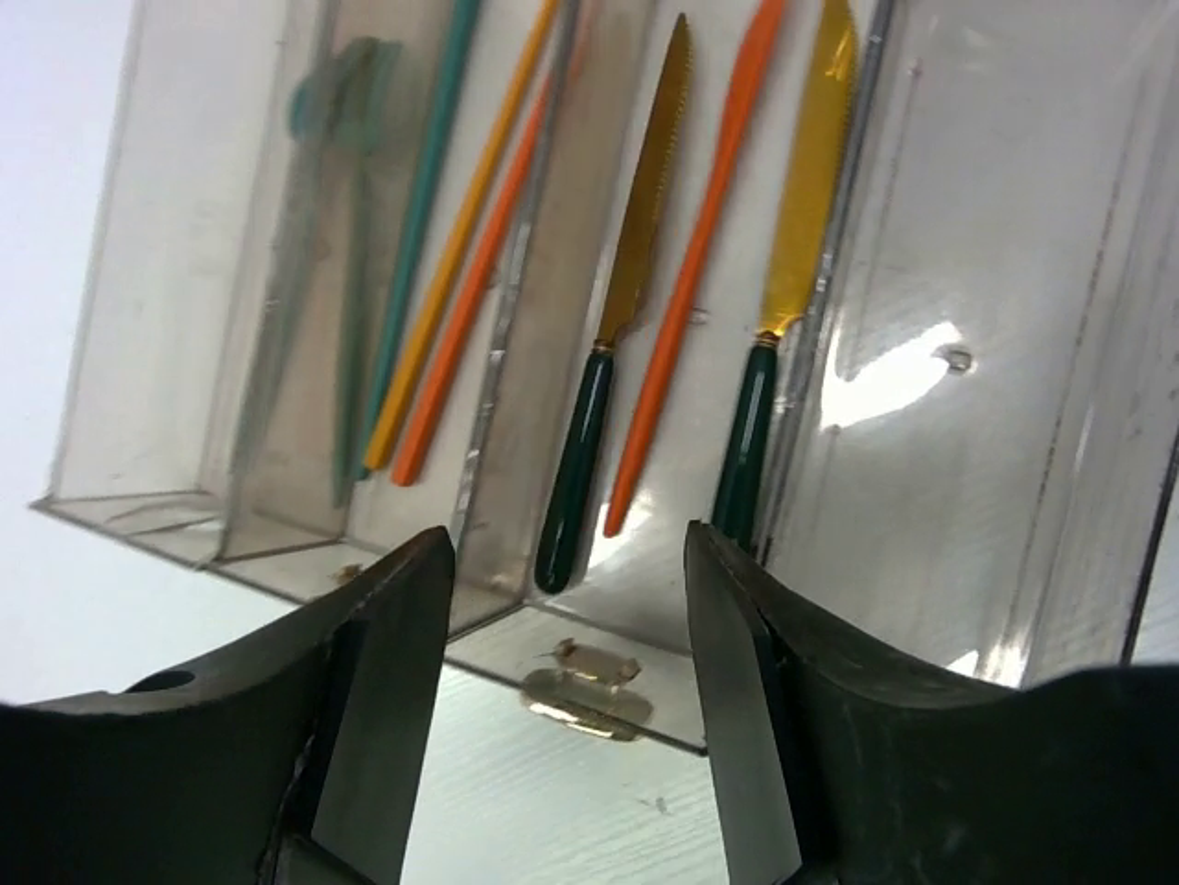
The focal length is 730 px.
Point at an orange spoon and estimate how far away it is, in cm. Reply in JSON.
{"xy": [759, 41], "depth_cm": 23.2}
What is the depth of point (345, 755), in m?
0.085
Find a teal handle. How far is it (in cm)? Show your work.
Pixel: (575, 474)
Endpoints: (548, 592), (602, 351)
Apparent span = sqrt((602 - 548)**2 + (592 - 351)**2) = 247 px
True span ~ 8.3 cm
Depth = focal length * true span / apparent span = 730 * 8.3 / 247 = 24.5 cm
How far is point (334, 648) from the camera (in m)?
0.086
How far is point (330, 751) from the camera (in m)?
0.080
